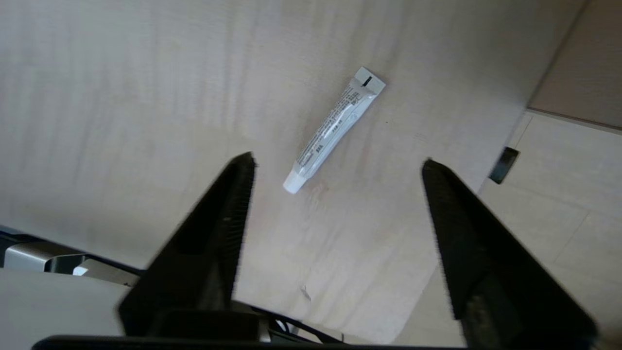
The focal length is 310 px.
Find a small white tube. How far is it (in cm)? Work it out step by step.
Position in the image: (366, 85)
Edges: (284, 187), (374, 75)
Apparent span = sqrt((374 - 284)^2 + (187 - 75)^2) = 144 px
Actual span: about 7.7 cm
Distance = focal length * actual span / apparent span = 310 * 7.7 / 144 = 16.6 cm
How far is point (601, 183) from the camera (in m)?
0.868
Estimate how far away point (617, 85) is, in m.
0.111
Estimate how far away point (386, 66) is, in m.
0.158
